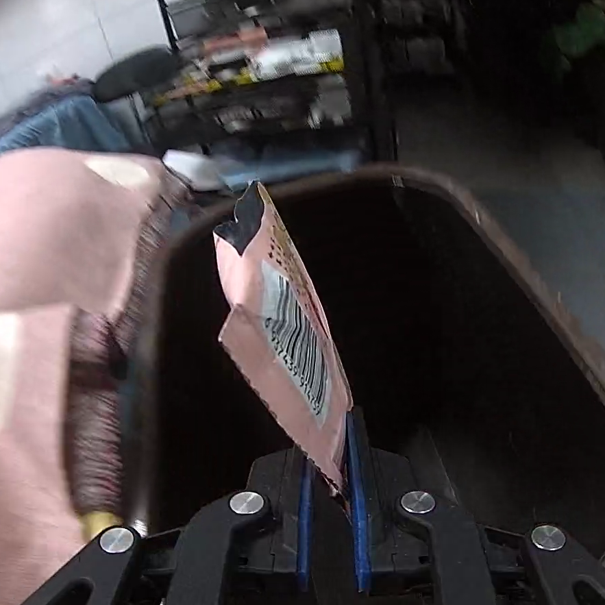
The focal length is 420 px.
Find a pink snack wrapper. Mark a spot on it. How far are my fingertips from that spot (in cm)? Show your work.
Where the fingertips would meet: pixel (333, 434), depth ≈ 12.9 cm
Pink snack wrapper: pixel (277, 337), depth ≈ 8.5 cm
Forward = object depth − fingertip depth = 8.5 − 12.9 = -4.4 cm
Right of the fingertips ≈ -1.2 cm
Down from the fingertips ≈ -3.3 cm
Distance = √(forward² + right² + down²) = √((-4.4)² + (-1.2)² + (-3.3)²) = 5.6 cm
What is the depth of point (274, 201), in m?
0.296
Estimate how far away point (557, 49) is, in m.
1.341
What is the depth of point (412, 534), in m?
0.072
